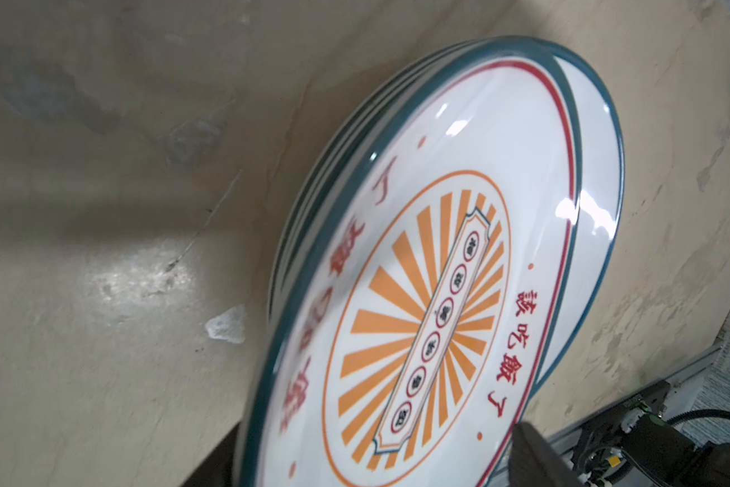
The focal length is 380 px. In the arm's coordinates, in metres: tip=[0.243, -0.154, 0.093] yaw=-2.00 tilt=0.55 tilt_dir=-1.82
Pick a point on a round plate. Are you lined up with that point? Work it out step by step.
Round plate: pixel (412, 327)
Where the gripper would land: (333, 371)
Offset right in the image ≈ 0.040 m
Offset up in the image ≈ -0.008 m, after correcting for the viewing angle (in raw pixels, the point is above the landing spot)
Image right, in the arm's axes = (cos(yaw), sin(yaw)) = (cos(-2.00), sin(-2.00)) = (-0.416, -0.909)
Image up, in the arm's axes = (-sin(yaw), cos(yaw)) = (0.909, -0.416)
Move = offset right · image right + offset up · image up = 0.040 · (-0.416, -0.909) + (-0.008) · (0.909, -0.416) = (-0.024, -0.033) m
Goal = tip + move = (0.243, -0.154) + (-0.024, -0.033) = (0.219, -0.187) m
Length of the move = √((-0.024)² + (-0.033)²) = 0.041 m
Lined up (within 0.02 m)? 0.041 ≥ 0.02, so no
